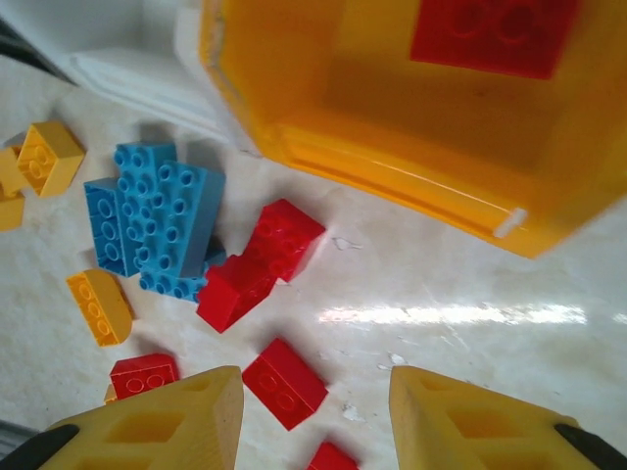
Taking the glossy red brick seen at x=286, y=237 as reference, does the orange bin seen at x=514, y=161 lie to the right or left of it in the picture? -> right
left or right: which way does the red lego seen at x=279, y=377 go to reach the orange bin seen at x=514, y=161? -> right
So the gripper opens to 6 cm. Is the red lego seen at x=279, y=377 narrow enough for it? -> Yes.
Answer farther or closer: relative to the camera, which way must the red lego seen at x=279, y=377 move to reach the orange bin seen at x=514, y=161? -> closer
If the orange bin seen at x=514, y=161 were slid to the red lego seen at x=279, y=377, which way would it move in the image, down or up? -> down
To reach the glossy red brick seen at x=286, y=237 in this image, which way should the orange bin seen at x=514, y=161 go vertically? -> down
